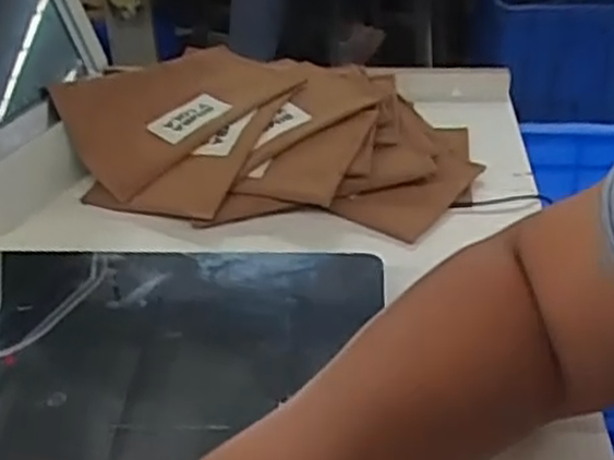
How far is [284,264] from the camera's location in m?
0.512

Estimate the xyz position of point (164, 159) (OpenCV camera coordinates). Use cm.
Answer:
(-10.7, -5.3, 62.0)

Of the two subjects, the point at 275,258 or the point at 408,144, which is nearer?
the point at 275,258

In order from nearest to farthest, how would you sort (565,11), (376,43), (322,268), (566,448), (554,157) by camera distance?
(566,448), (322,268), (554,157), (565,11), (376,43)

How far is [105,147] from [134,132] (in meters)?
0.031

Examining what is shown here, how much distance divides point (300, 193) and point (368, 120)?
91mm

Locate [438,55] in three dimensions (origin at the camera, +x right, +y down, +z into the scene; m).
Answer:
(0.308, -0.409, 1.918)

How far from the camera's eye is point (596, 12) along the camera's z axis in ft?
6.445

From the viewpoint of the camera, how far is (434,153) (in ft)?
2.026

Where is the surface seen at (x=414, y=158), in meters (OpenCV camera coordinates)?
(0.079, -0.052, 0.604)

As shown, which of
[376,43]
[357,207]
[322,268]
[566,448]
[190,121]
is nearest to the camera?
[566,448]

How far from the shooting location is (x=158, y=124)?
651 mm

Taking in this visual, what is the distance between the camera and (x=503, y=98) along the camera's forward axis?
28.14 inches

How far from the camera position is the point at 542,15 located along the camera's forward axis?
1978mm

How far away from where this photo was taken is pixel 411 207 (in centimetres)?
58.2

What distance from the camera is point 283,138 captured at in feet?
2.030

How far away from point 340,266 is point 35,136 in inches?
10.24

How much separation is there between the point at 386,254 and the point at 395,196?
2.38 inches

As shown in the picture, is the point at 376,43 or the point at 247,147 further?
the point at 376,43

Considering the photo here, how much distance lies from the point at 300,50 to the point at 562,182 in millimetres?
1874

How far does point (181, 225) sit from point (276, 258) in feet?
0.319

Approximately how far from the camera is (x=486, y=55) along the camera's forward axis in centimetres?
196.0

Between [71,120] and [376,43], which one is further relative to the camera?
[376,43]
